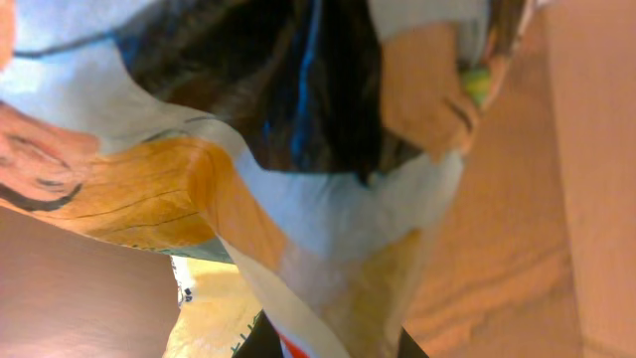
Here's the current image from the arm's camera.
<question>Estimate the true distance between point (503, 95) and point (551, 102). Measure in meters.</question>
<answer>approx 0.090 m</answer>
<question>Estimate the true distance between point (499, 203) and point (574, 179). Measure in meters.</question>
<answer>approx 0.152 m</answer>
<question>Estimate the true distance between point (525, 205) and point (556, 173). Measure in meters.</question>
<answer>approx 0.076 m</answer>
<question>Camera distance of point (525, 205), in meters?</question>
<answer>0.380 m.</answer>
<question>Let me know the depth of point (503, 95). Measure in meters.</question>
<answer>Point (503, 95) sits about 0.375 m away.</answer>
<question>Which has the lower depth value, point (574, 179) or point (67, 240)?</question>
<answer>Point (67, 240) is in front.</answer>
